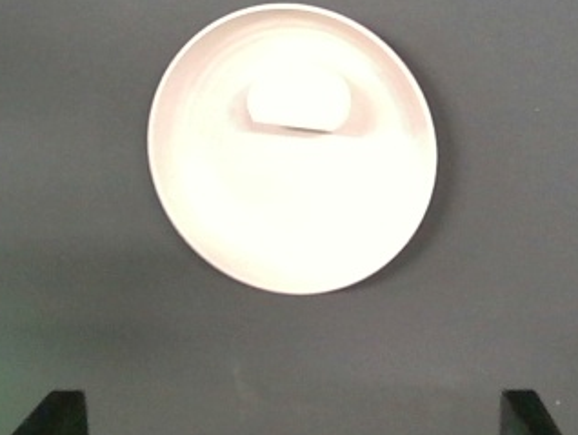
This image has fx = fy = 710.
Query: the depth at the surface at (148, 86)? Measure in centimeters. Round it.
Result: 50 cm.
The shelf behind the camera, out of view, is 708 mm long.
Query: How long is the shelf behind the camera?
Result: 708 mm
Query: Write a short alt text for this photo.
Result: A white object on a round pale plate, seen from above on a grey surface.
Query: What depth would a depth sensor at the camera report for the surface at (508, 33)? Measure in centimeters. Round it.
Result: 43 cm.
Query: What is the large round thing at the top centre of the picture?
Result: A pale plate
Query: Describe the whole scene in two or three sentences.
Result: A round, pale plate with a raised rim sits on a plain dark grey surface, with a small white object resting on it. The plate is brightly lit and looks washed out. Two dark gripper tips show at the bottom corners of the view.
